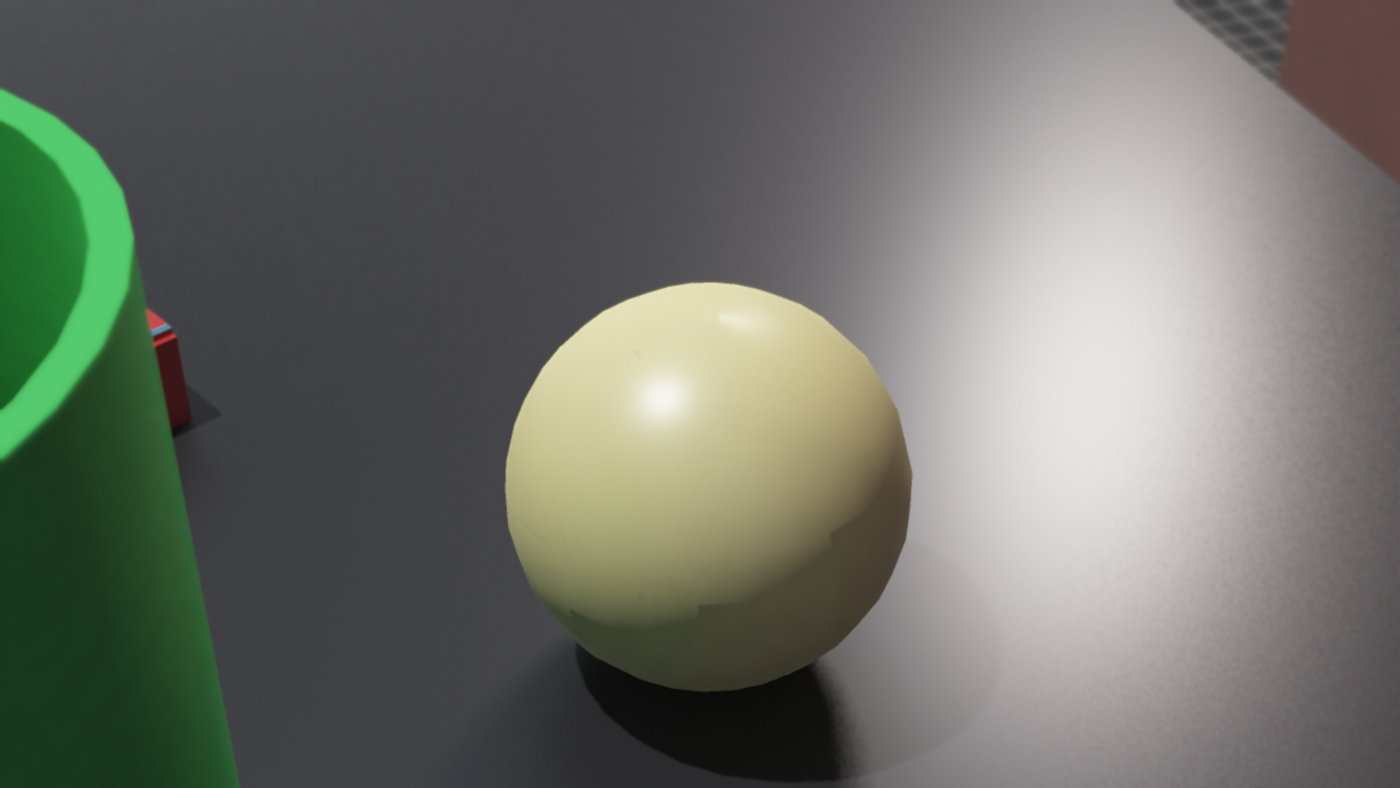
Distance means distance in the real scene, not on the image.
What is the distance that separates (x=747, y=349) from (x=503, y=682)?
0.054 metres

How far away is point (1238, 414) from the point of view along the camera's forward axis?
0.287 metres

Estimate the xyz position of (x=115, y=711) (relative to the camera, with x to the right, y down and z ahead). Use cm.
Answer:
(-4.1, 2.2, 14.4)

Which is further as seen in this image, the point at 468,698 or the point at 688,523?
the point at 468,698

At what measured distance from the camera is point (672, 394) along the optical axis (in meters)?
0.217

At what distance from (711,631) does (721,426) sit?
0.073ft

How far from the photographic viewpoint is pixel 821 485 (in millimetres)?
217

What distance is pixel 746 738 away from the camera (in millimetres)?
237

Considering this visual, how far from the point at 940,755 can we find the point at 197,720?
0.101 m

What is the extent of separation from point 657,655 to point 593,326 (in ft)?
0.122

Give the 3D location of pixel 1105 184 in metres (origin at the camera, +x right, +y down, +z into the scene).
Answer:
(0.067, -0.034, 0.339)

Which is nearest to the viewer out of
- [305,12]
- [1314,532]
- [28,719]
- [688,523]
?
[28,719]

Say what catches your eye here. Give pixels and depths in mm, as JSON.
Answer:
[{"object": "ball", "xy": [708, 487], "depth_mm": 214}]

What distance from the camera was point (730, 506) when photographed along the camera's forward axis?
214mm

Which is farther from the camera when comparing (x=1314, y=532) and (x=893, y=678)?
(x=1314, y=532)

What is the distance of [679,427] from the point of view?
0.215m

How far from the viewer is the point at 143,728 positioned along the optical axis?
0.148 metres

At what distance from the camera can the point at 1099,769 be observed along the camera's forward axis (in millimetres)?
232
